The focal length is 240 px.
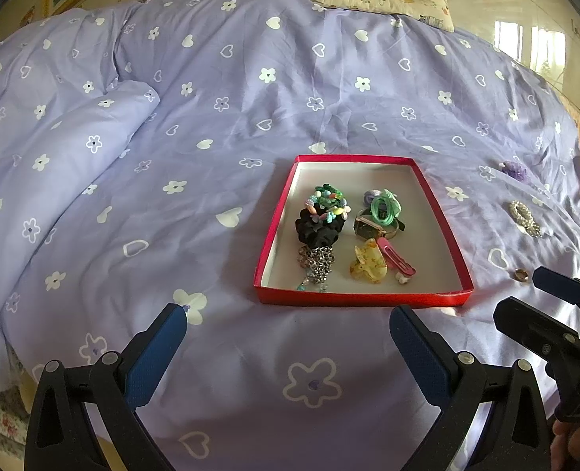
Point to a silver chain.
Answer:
[317, 262]

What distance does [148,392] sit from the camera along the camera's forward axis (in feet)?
0.205

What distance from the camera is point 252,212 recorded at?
324 millimetres

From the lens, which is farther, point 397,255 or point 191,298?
point 397,255

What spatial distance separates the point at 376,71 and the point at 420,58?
0.149 metres

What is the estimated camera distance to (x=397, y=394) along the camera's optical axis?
12.7cm

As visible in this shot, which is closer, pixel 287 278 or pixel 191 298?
pixel 191 298

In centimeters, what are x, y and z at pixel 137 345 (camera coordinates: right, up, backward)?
(-5.5, -4.0, -6.9)

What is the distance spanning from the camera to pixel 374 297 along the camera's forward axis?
0.193 m

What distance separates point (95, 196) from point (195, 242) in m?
0.308

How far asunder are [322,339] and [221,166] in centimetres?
35.5

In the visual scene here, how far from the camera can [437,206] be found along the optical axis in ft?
0.907

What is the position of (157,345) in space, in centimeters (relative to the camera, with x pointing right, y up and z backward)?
(-5.1, -4.2, -7.7)

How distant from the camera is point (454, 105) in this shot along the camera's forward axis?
19.19 inches

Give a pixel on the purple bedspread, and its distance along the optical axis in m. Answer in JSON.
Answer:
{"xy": [228, 364], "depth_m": 0.169}

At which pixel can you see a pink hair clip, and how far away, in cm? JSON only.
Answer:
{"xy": [396, 259], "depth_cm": 24.2}

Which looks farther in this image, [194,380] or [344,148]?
[344,148]

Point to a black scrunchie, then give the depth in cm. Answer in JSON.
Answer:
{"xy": [317, 231], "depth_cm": 26.1}

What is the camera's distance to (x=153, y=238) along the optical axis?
0.961 ft

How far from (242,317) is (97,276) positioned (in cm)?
20.8

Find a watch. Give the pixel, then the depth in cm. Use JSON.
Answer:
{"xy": [368, 225], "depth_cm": 26.9}

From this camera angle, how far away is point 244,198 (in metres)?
0.349
